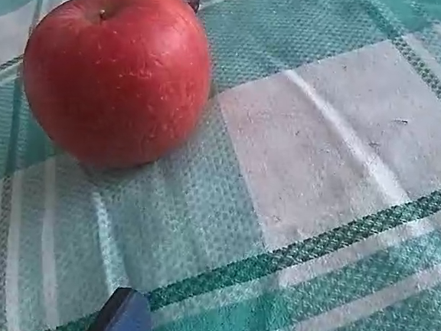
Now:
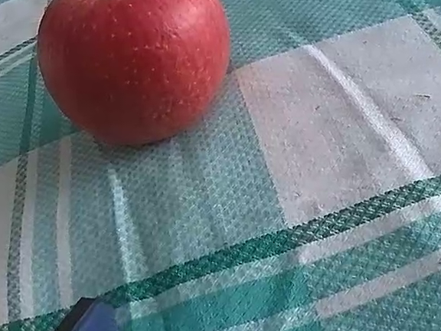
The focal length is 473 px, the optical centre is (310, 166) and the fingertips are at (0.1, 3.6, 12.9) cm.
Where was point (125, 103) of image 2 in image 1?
[109, 128]
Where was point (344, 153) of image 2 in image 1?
[323, 178]
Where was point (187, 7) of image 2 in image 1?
[170, 33]
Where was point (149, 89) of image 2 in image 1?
[134, 114]
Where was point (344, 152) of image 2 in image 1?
[323, 177]
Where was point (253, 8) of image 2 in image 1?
[235, 32]
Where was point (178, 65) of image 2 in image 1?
[162, 91]
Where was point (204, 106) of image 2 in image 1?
[186, 131]
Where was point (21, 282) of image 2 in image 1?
[7, 302]
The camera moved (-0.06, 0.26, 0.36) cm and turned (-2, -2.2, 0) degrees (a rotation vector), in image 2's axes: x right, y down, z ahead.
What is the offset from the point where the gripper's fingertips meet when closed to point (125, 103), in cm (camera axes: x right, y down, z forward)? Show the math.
Same point in image 1: (109, 128)
Lens distortion: too large to triangulate
Depth ≈ 13.7 cm
Right of the camera ≈ -5.7 cm
Down from the camera ≈ -1.9 cm
From the fingertips = (right, down, depth) - fingertips = (-5.7, -1.9, 13.7) - (0.1, 3.6, 12.9) = (-5.8, -5.5, 0.8) cm
Would the fingertips close on that exact spot? no
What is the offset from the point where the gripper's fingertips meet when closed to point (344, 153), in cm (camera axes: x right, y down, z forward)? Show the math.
Same point in image 1: (323, 178)
Lens distortion: small
Corrected for the turn = (323, 178) rotated by (2, 2.2, 0) degrees = (341, 161)
Disparity in y = 161 - 153 = 8 px, too small to triangulate
Depth ≈ 15.0 cm
Right of the camera = (x - centre x) · depth / focal length = (344 - 310) · 15.0 / 473 = 1.1 cm
Down from the camera = (y - centre y) · depth / focal length = (153 - 166) · 15.0 / 473 = -0.4 cm
From the fingertips = (right, down, depth) - fingertips = (1.1, -0.4, 15.0) - (0.1, 3.6, 12.9) = (1.0, -4.0, 2.1) cm
Would the fingertips close on that exact spot? no
